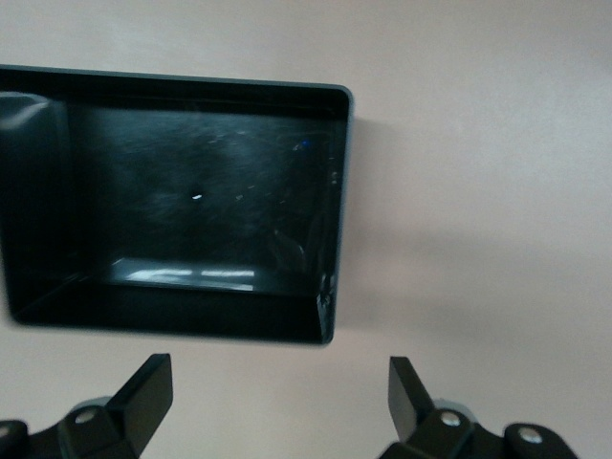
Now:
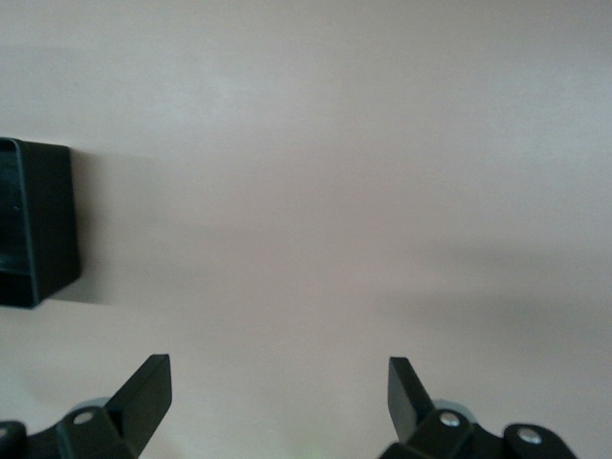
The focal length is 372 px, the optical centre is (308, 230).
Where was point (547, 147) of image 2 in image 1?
[516, 166]
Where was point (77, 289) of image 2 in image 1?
out of view
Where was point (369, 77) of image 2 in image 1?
[313, 50]
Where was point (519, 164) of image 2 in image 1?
[483, 183]
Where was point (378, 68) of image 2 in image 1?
[325, 39]
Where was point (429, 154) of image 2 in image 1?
[379, 158]
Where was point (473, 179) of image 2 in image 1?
[428, 194]
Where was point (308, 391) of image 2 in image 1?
[210, 429]
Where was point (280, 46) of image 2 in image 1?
out of view
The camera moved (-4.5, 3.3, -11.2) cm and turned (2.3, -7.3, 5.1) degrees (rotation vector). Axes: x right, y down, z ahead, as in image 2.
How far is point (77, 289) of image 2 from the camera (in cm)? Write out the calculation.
Match in image 1: out of view, so can't triangulate
Depth: about 62.8 cm
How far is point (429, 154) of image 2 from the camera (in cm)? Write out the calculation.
Match in image 1: (379, 158)
Lens distortion: small
With the camera's turn undone = (379, 158) rotated by (-2.3, 7.3, -5.1) degrees = (423, 163)
Shift in y = 163 - 154 = 9 px, too small to triangulate
Depth: about 51.3 cm
